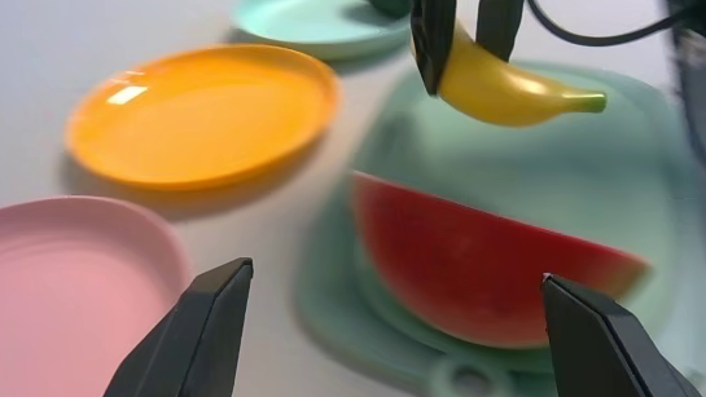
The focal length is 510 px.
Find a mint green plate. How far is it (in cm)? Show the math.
Position in the image: (318, 16)
Endpoints: (237, 26), (376, 11)
Size in pixels = √((376 − 237)² + (26 − 11)²) = 140 px
Physical size ≈ 14.5 cm
Depth = focal length × physical size / size in pixels = 510 × 14.5 / 140 = 52.8 cm
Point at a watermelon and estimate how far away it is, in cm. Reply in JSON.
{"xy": [466, 268], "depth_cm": 20.9}
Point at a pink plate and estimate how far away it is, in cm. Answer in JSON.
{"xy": [56, 285], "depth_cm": 29.1}
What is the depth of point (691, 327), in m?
0.237
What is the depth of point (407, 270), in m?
0.225
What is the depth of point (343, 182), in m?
0.345
